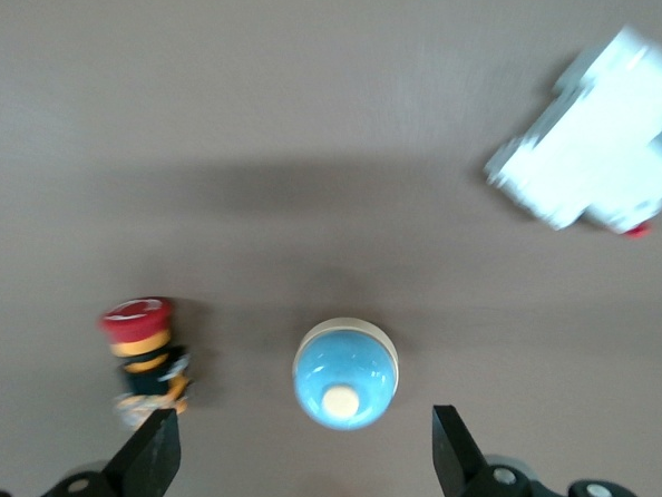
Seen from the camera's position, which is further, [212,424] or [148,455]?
[212,424]

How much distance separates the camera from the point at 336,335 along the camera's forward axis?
250 mm

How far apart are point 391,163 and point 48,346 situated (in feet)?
0.851

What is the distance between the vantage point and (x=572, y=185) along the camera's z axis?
19.6cm

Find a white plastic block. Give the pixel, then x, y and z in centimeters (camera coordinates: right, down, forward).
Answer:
(599, 166), at (12.1, -3.7, 19.2)

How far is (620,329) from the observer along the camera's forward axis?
243mm

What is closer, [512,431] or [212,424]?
[512,431]

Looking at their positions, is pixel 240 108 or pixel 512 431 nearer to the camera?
pixel 240 108

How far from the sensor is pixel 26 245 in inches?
10.85

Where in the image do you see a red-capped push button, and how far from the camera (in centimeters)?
[145,362], 25.6 centimeters

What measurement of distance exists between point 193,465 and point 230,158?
217 millimetres

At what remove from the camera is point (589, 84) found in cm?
18.6

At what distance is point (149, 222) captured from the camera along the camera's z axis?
0.262 metres

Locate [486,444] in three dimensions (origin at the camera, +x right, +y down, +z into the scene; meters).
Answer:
(0.100, 0.125, 0.271)

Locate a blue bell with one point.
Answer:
[347, 372]

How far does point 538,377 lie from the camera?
10.08 inches

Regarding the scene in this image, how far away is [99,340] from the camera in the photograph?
0.286 meters

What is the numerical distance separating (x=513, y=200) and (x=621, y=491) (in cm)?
16.5

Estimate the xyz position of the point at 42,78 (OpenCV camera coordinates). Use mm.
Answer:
(-165, -97, 248)

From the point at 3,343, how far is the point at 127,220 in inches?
5.37
